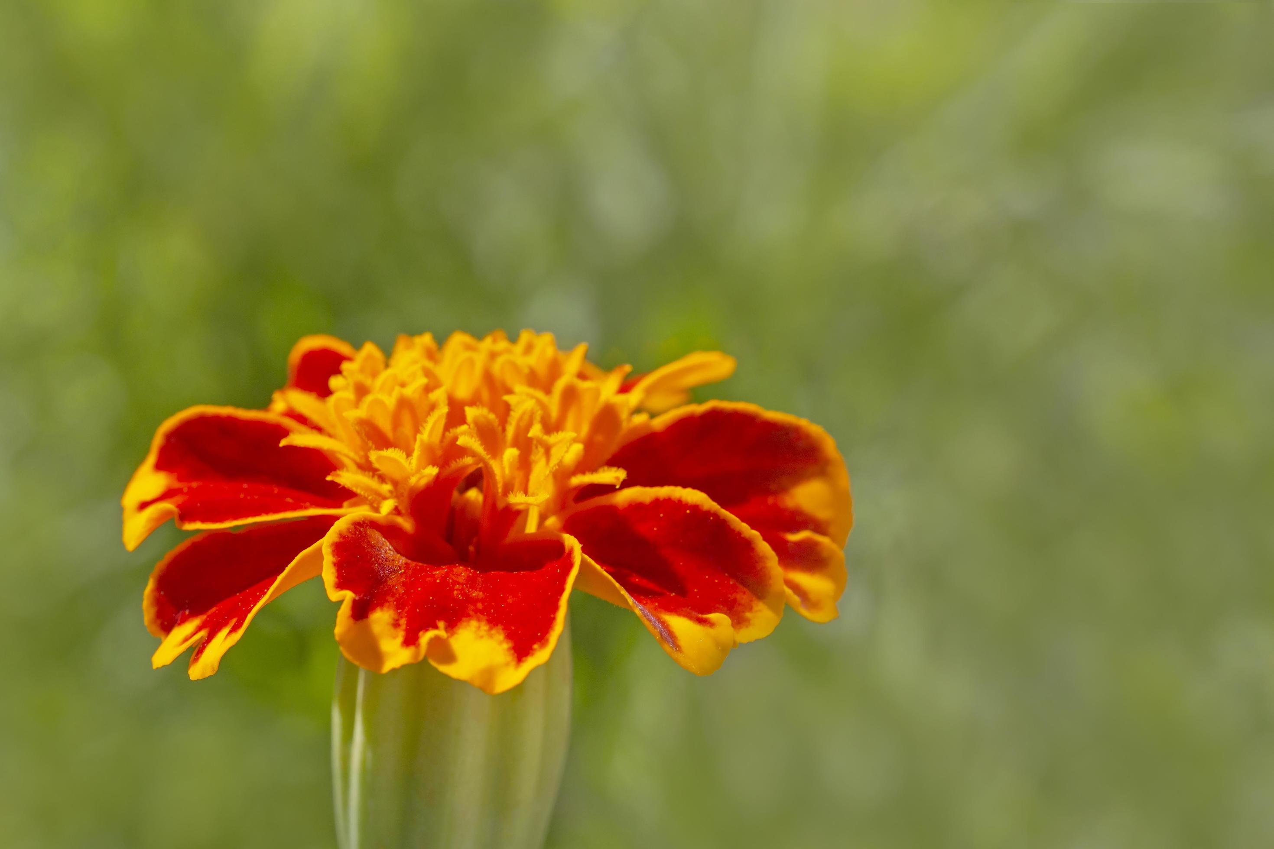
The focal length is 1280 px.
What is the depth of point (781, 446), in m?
0.08
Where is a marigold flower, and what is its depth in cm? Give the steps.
Location: (489, 504)
Endpoints: (128, 504), (846, 504)
Apparent size = 846 - 128 = 718 px
Actual size ≈ 4.2 cm
Distance from the camera = focal length * actual size / apparent size = 1280 * 4.2 / 718 = 7.5 cm
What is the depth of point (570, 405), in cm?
7.7
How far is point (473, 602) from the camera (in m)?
0.07
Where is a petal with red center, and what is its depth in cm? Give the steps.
Location: (449, 600)
Endpoints: (324, 582), (563, 615)
Apparent size = sqrt((563 - 324)^2 + (615 - 582)^2) = 241 px
Actual size ≈ 1.3 cm
Distance from the camera = focal length * actual size / apparent size = 1280 * 1.3 / 241 = 6.9 cm
